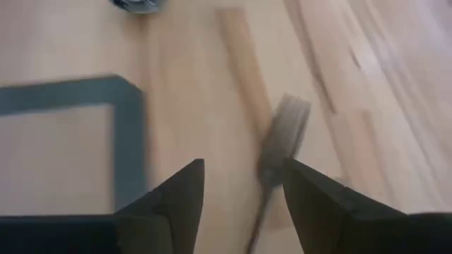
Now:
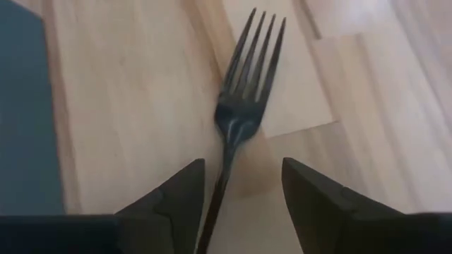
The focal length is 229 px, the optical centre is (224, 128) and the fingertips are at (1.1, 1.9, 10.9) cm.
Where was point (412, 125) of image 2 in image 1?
[405, 180]
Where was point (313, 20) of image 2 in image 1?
[331, 100]
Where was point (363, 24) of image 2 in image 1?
[368, 103]
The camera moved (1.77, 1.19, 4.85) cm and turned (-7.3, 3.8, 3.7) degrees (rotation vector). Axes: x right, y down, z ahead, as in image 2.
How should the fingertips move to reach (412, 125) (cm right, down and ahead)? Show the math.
In image 1: (405, 180)
Lens distortion: small
Corrected for the turn = (405, 180) rotated by (7.3, -3.8, -3.7) degrees = (381, 138)
Shift in x = 381 - 412 = -31 px
Pixels from centre = 381 - 224 = 157 px
Depth = (focal length · move right - pixels from centre · move ahead) / shift = (229 · 1.77 - 157 · 4.85) / (-31) = (405.33 - 761.45) / (-31) = -356.12 / (-31) = 11.5 cm
Right of the camera = (x - centre x) · depth / focal length = (412 - 224) · 11.5 / 229 = 9.4 cm
Down from the camera = (y - centre y) · depth / focal length = (125 - 128) · 11.5 / 229 = -0.2 cm
Offset = (right, down, depth) - fingertips = (9.4, -0.2, 11.5) - (1.1, 1.9, 10.9) = (8.3, -2.1, 0.6) cm
Would the fingertips close on that exact spot? no
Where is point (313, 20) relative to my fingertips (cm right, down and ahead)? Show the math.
In image 1: (331, 100)
Lens distortion: small
Corrected for the turn = (331, 100) rotated by (7.3, -3.8, -3.7) degrees = (313, 65)
Shift in y = 65 - 20 = 45 px
Pixels from centre = 65 - 128 = -63 px
Depth = (focal length · move down - pixels from centre · move ahead) / shift = (229 · 1.19 - (-63) · 4.85) / 45 = (272.51 - (-305.55)) / 45 = 578.06 / 45 = 12.8 cm
Right of the camera = (x - centre x) · depth / focal length = (313 - 224) · 12.8 / 229 = 5.0 cm
Down from the camera = (y - centre y) · depth / focal length = (20 - 128) · 12.8 / 229 = -6.0 cm
Offset = (right, down, depth) - fingertips = (5.0, -6.0, 12.8) - (1.1, 1.9, 10.9) = (3.9, -7.9, 1.9) cm
Would the fingertips close on that exact spot? no
